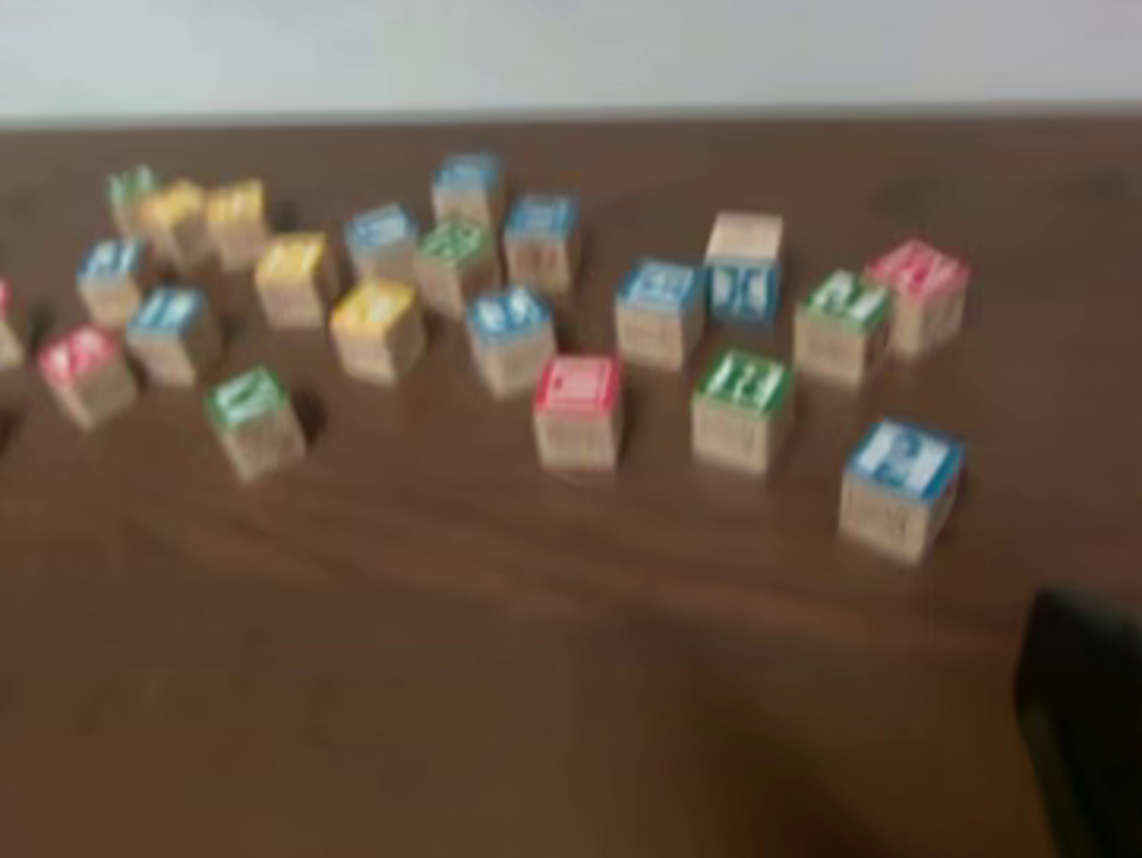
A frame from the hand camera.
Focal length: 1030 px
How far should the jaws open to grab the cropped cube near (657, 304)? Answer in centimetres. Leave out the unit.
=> 3.5
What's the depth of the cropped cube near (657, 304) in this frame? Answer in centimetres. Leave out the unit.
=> 42.4
